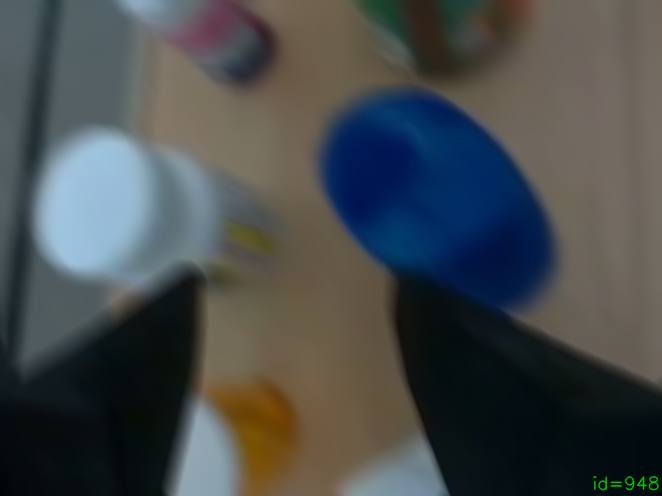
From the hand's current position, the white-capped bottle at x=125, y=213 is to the left.
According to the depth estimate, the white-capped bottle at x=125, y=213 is 15.3 cm from the camera.
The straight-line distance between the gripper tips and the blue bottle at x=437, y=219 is 3.4 cm.
